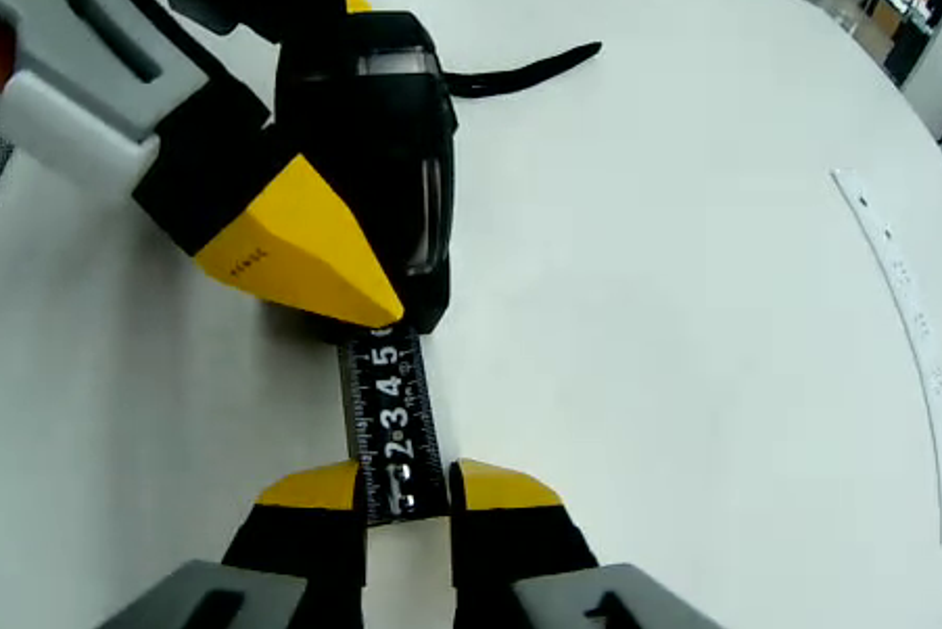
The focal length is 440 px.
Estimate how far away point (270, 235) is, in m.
0.076
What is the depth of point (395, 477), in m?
0.104
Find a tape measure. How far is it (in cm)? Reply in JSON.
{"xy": [385, 385], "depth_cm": 11.9}
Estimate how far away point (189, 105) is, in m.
0.066
